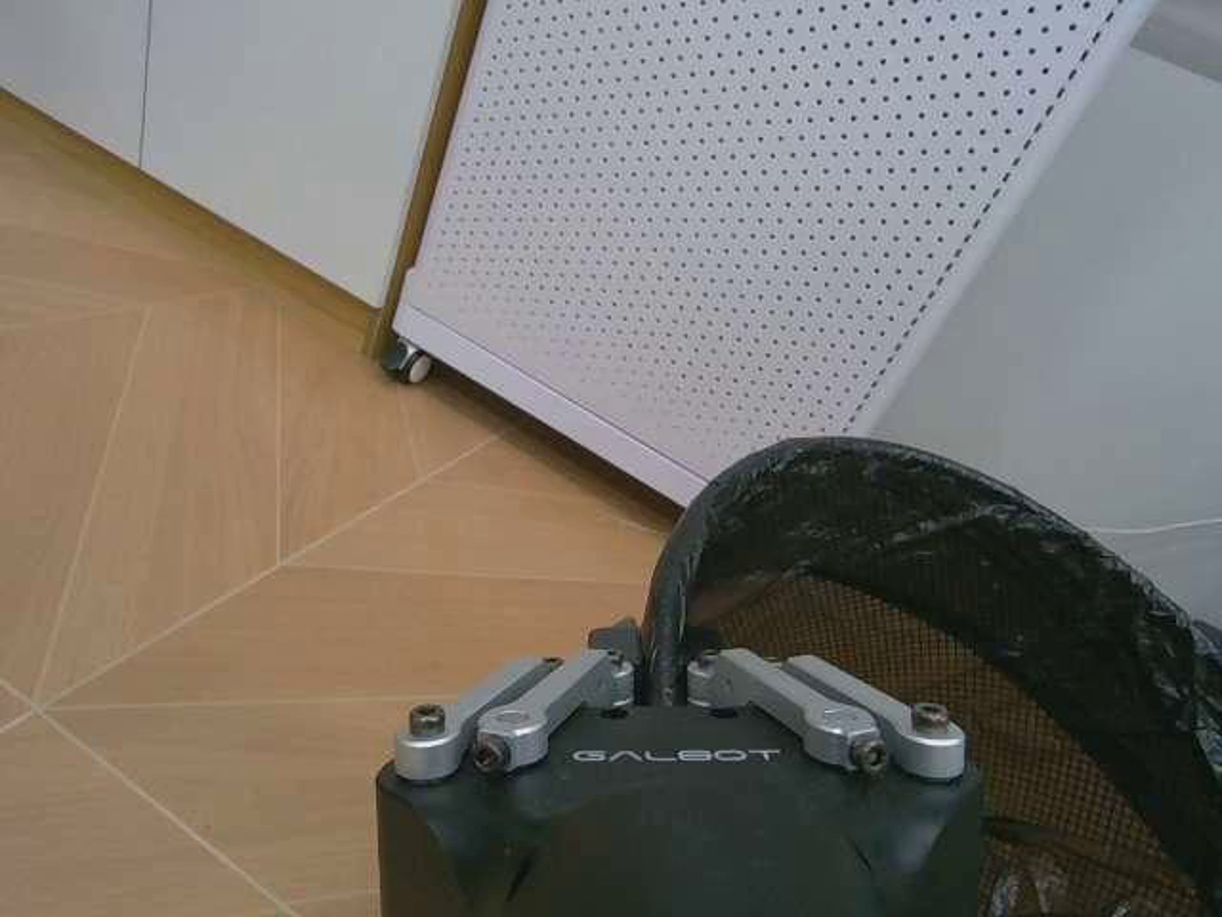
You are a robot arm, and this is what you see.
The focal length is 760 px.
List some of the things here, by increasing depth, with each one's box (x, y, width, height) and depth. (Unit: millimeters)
white pegboard rack: [395, 0, 756, 502], 748 mm
white cabinet: [143, 0, 313, 306], 862 mm
white cabinet: [0, 0, 149, 162], 944 mm

